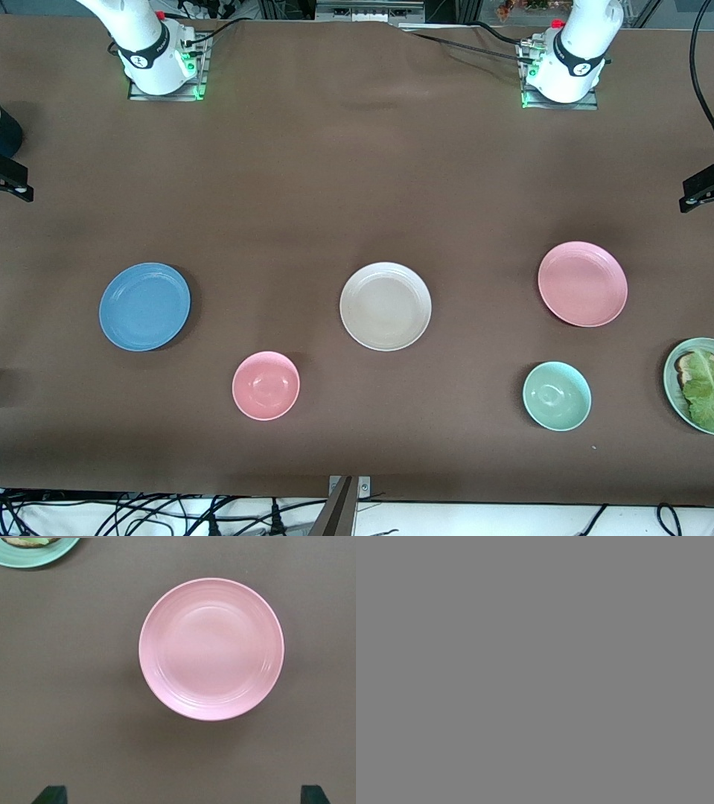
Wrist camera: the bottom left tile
Q: Across and up/down, how far is the pink plate at (x=211, y=648) from where the TCP is pointing (inches)?
A: 0.5 inches right; 0.9 inches up.
Q: Report the distance the pink plate at (x=211, y=648) lies ahead of the fingertips along the gripper's heading. In inches, please.
A: 15.8 inches.
